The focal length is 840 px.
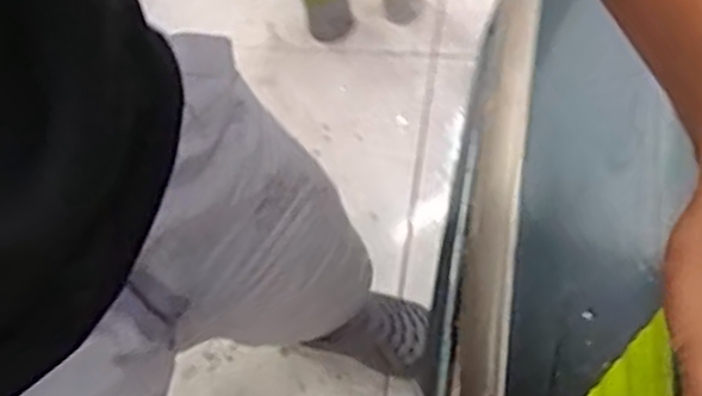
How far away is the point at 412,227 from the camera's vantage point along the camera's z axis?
1.483 metres

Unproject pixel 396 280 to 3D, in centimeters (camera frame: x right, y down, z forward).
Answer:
(7.8, 14.1, 142.8)

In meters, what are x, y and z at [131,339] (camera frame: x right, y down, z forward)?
(-0.145, 0.094, 0.582)

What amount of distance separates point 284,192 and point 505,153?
285 millimetres

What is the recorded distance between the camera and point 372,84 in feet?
5.297

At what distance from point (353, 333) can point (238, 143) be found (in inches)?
26.33

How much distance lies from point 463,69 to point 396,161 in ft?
0.736

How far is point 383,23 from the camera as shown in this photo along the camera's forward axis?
5.469 feet

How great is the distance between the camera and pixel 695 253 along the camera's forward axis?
0.223 meters

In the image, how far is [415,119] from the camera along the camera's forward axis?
1555mm

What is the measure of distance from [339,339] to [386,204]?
31.5 centimetres

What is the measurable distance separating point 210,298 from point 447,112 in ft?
3.202

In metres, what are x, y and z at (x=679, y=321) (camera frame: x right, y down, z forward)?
(0.092, 0.035, 0.226)

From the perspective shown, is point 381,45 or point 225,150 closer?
point 225,150

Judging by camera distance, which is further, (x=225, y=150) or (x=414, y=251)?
(x=414, y=251)

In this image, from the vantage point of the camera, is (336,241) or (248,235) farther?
(336,241)

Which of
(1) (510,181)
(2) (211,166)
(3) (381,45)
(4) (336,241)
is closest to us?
(1) (510,181)

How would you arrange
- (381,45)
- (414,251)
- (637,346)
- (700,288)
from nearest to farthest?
1. (700,288)
2. (637,346)
3. (414,251)
4. (381,45)

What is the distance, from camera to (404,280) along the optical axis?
1.433 meters

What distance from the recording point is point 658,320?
31.6 cm

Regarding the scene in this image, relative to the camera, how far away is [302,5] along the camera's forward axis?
1638 millimetres

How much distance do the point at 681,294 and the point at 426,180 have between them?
1.292 metres

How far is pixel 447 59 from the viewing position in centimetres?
159.4
